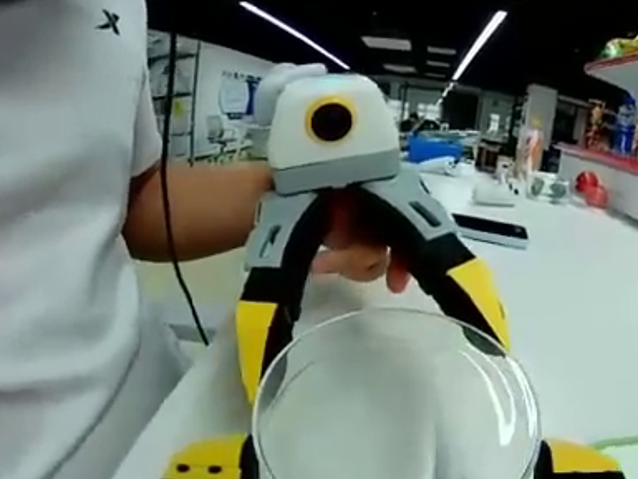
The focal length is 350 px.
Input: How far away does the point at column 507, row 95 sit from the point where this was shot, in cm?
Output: approx. 532.3 cm
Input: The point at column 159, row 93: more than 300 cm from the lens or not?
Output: yep
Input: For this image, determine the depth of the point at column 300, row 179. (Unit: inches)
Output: approx. 8.0 in
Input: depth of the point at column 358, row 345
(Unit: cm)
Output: approx. 14.1 cm
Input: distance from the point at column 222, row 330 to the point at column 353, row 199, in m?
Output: approx. 0.126 m
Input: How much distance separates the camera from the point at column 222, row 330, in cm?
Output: approx. 23.4 cm
